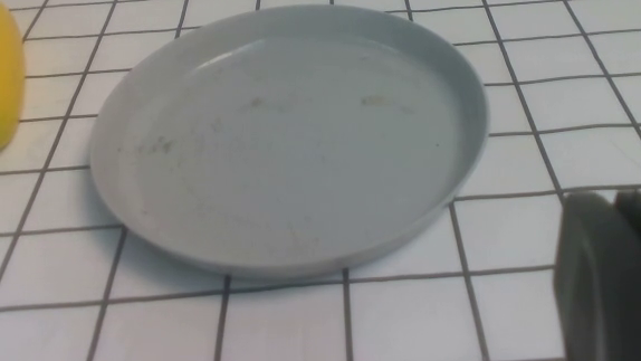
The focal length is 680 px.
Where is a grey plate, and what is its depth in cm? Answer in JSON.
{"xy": [290, 132], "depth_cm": 33.9}
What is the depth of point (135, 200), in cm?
30.8
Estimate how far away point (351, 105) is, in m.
0.352
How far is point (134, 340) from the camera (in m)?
0.255
